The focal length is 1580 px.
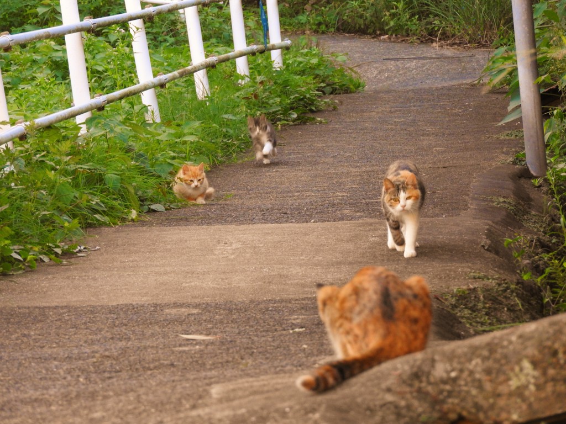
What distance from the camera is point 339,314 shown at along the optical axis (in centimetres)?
511

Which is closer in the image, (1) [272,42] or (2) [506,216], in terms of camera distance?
(2) [506,216]

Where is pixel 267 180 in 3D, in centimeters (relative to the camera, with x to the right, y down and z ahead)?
(-14, -27, 1358)

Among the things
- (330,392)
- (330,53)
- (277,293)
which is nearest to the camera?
(330,392)

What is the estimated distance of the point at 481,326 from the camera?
23.3 feet

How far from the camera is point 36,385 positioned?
18.7 feet

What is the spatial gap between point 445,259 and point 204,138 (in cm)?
686

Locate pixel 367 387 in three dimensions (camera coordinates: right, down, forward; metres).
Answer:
(0.24, 0.49, 4.43)

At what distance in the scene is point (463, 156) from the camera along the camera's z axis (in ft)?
45.6

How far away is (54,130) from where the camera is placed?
35.8 feet

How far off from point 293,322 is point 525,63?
17.9ft

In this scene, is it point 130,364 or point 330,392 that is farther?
point 130,364

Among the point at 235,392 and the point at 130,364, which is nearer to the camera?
the point at 235,392

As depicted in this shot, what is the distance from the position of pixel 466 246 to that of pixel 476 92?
38.1 ft

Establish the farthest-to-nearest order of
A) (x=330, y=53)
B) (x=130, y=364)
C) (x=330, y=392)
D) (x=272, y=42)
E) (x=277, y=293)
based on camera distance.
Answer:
(x=330, y=53), (x=272, y=42), (x=277, y=293), (x=130, y=364), (x=330, y=392)

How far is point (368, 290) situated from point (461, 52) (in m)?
21.5

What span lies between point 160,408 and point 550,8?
9.06 metres

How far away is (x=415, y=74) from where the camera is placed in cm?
2387

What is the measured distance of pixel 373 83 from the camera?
2362 cm

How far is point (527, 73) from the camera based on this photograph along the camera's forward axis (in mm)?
12039

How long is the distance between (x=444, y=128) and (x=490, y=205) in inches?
234

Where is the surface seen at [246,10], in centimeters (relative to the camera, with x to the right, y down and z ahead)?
(-73, -406, 3191)

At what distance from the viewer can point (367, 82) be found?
78.1ft
